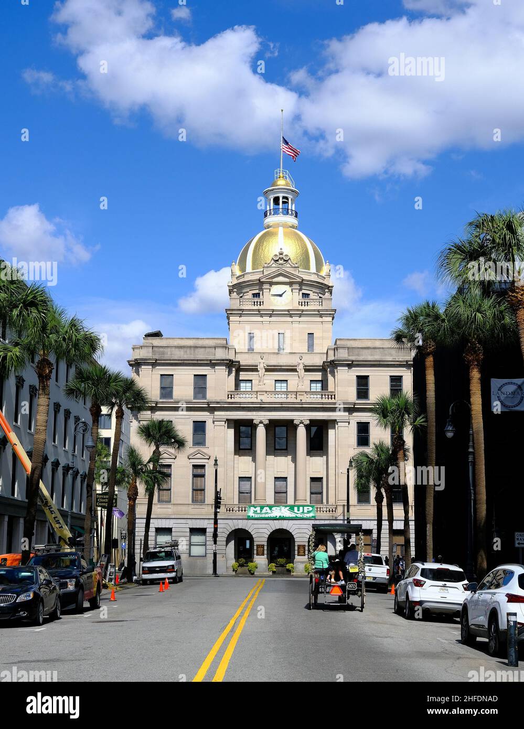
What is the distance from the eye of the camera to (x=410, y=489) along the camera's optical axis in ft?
245

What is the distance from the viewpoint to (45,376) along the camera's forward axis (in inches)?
1319

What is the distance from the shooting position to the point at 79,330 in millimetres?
34312

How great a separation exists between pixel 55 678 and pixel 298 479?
6181 cm

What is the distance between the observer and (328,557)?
26.7 m

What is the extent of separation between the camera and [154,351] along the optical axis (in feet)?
248

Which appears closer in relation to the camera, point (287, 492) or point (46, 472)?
point (46, 472)

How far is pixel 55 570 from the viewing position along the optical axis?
83.3ft

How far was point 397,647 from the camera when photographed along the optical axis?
16578 millimetres

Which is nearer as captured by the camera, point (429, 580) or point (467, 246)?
point (429, 580)

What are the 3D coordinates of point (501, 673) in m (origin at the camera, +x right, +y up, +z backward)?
(3.54, -4.57, -13.24)

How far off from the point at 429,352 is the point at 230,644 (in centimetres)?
2652

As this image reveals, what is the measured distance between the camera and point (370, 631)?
19.9 meters

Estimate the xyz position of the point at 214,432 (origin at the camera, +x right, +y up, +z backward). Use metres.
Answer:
(-3.88, -5.63, -73.50)

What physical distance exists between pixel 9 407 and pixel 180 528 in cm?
2881

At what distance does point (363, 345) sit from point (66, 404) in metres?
26.6

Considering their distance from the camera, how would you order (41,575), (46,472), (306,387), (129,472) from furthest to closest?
(306,387) → (129,472) → (46,472) → (41,575)

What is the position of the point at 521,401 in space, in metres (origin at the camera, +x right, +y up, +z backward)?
(14.20, -2.05, -48.88)

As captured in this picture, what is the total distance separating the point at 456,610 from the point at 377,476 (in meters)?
37.0

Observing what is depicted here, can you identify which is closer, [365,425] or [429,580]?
[429,580]

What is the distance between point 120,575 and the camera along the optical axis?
5878 centimetres

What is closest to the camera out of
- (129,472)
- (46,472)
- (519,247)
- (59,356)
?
(519,247)
